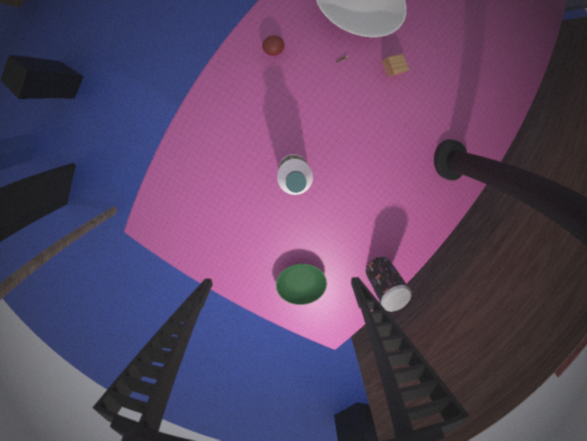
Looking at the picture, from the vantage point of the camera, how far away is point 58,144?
1222 millimetres

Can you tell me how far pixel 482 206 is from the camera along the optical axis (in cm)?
57.3

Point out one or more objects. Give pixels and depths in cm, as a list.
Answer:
- ball [273,45]: 34.0 cm
- bowl [301,284]: 55.0 cm
- bottle [294,175]: 33.9 cm
- can [388,284]: 43.9 cm
- cube [395,64]: 35.7 cm

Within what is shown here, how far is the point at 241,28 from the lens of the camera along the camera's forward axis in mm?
355

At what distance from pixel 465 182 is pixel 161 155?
0.676 metres

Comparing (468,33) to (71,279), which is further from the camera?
(71,279)

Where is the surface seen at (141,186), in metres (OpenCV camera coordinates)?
(-0.329, -0.073, 0.459)

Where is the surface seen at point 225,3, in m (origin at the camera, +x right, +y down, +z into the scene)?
(-0.402, -1.277, 1.003)

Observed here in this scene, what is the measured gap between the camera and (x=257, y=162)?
0.452 metres

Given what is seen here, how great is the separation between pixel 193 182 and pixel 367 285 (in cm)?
45.7

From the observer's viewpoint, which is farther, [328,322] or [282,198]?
[328,322]

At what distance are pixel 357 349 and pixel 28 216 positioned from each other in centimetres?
206.2

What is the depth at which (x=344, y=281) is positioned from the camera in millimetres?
556

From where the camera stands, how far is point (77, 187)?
1.360 meters

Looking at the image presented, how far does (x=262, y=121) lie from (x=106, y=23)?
1787 millimetres

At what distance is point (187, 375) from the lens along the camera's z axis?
2120 mm

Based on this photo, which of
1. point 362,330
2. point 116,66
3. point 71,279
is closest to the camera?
point 362,330

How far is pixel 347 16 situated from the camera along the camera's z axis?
13.61 inches
